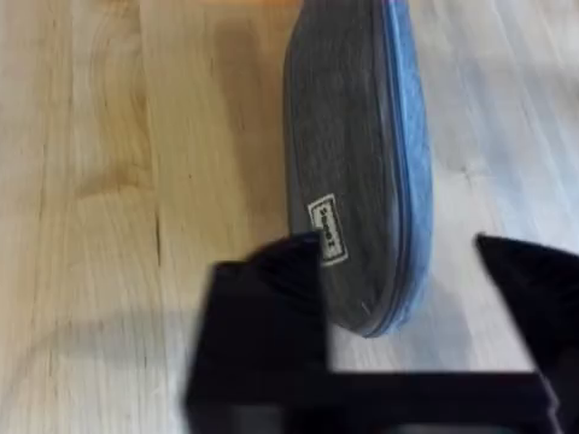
| pixel 519,182 depth value | 310 mm |
| pixel 35,252 depth value | 257 mm |
| pixel 21,109 depth value | 285 mm |
| pixel 272,377 depth value | 103 mm |
